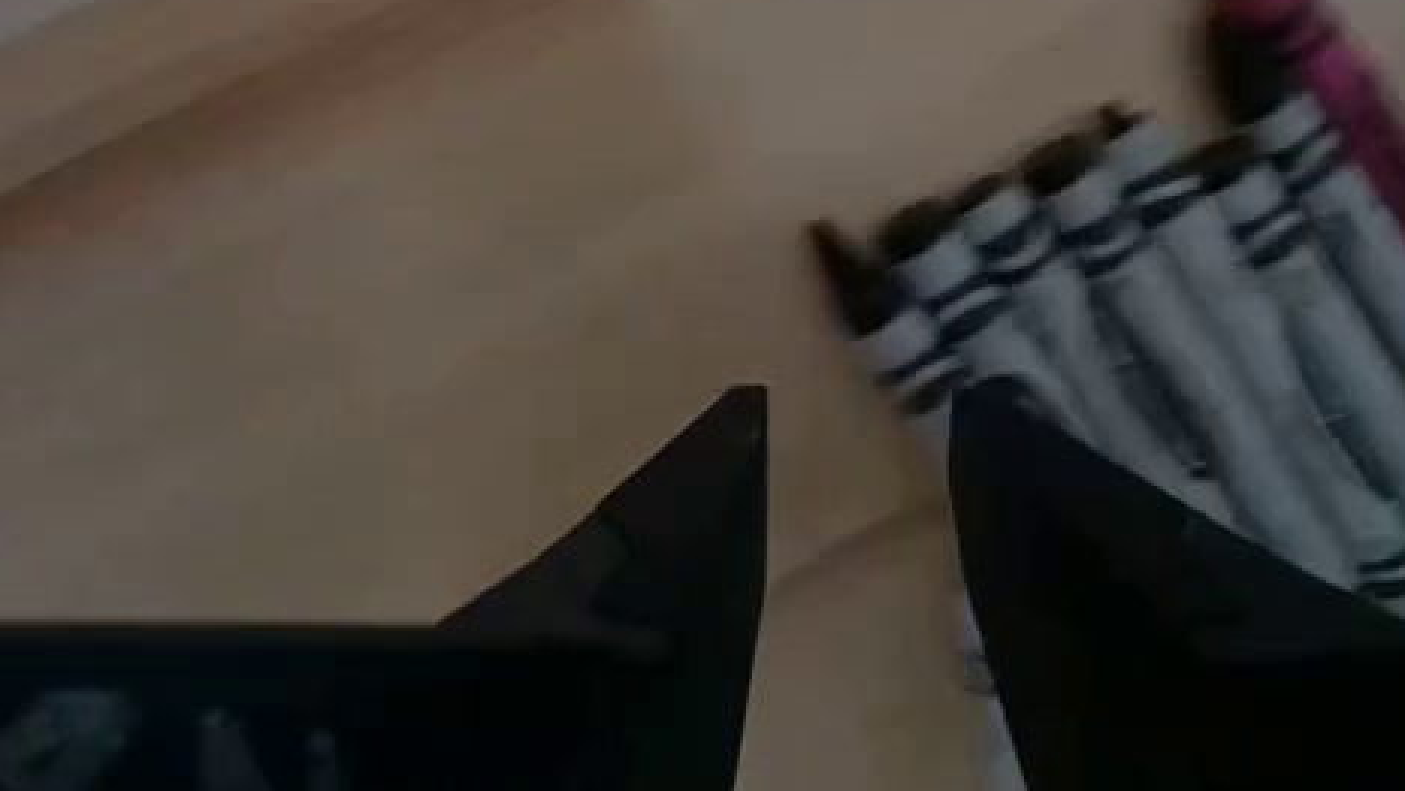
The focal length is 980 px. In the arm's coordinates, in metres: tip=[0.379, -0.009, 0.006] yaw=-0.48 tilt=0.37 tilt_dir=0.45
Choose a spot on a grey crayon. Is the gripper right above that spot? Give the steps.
Grey crayon: pixel (1358, 387)
Going straight down, the gripper lands at: (848, 422)
Offset right in the image ≈ 0.064 m
Offset up in the image ≈ 0.003 m
Image right, in the arm's axes = (cos(yaw), sin(yaw)) = (cos(-0.48), sin(-0.48)) = (0.887, -0.462)
Image up, in the arm's axes = (-sin(yaw), cos(yaw)) = (0.462, 0.887)
Move = offset right × image right + offset up × image up = 0.064 × (0.887, -0.462) + 0.003 × (0.462, 0.887) = (0.058, -0.027) m
Goal = tip + move = (0.379, -0.009) + (0.058, -0.027) = (0.437, -0.036) m
Length of the move = √(0.058² + (-0.027)²) = 0.064 m
Lined up (within 0.02 m)? 0.064 ≥ 0.02, so no
